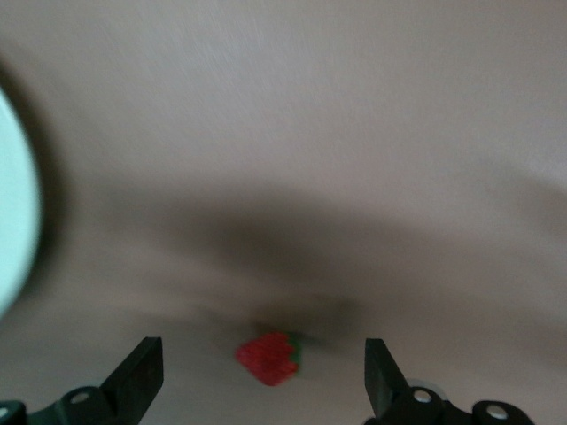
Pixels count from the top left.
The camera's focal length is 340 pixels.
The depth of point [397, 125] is 205 mm.
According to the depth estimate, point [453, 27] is 197 mm from the camera.
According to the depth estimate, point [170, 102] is 188 mm from the camera.
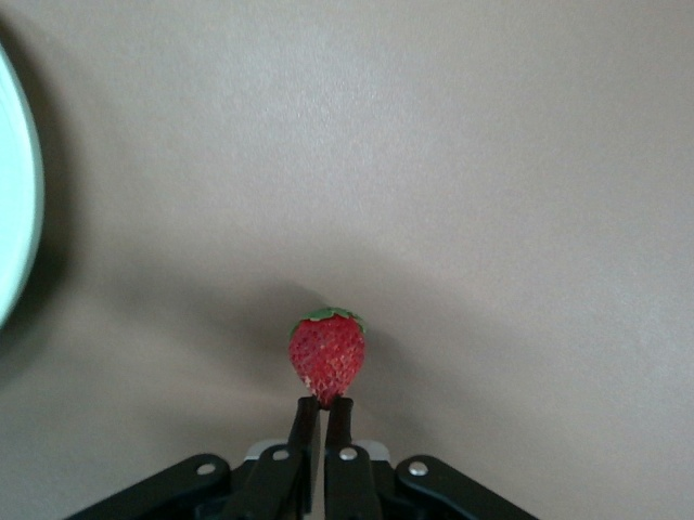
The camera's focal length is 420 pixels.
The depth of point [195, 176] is 175 mm.
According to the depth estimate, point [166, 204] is 175 mm from the camera.
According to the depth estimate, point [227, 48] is 169 mm from the camera.
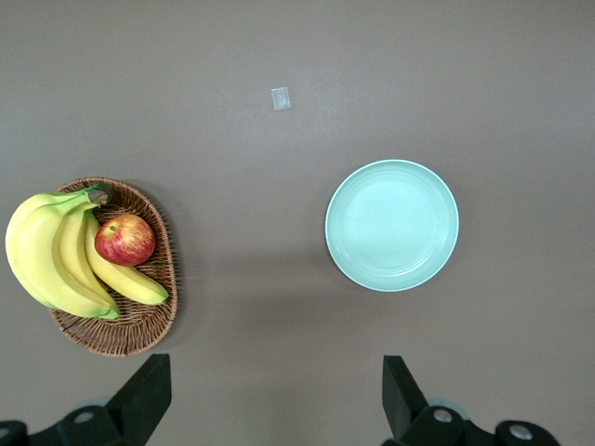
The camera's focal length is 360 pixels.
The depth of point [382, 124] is 534 mm.
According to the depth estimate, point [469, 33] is 512 mm from the camera.
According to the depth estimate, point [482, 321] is 574 mm from the camera.
